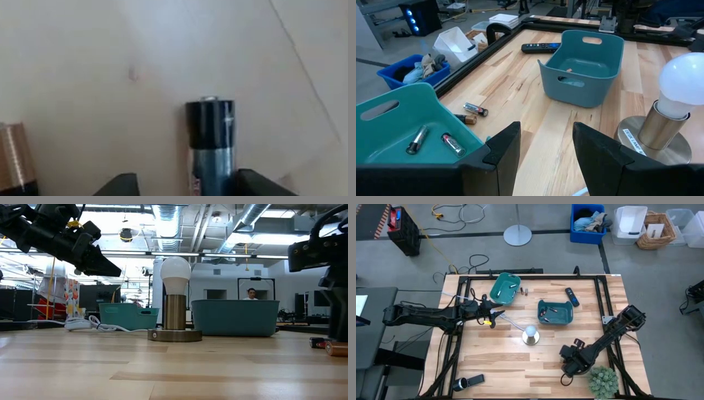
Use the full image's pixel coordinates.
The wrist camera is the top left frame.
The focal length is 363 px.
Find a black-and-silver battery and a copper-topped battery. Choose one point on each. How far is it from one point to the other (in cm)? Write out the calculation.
Black-and-silver battery: pixel (211, 189), depth ≈ 9.4 cm
Copper-topped battery: pixel (12, 189), depth ≈ 8.8 cm
Gap across the image ≈ 5.0 cm
Depth gap = 9.4 − 8.8 = 0.6 cm
Straight-line distance = √(gap across the image² + depth gap²) = √(5.0² + 0.6²) = 5.0 cm
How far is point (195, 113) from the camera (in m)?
0.094
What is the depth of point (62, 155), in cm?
9.8
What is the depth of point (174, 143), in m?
0.104
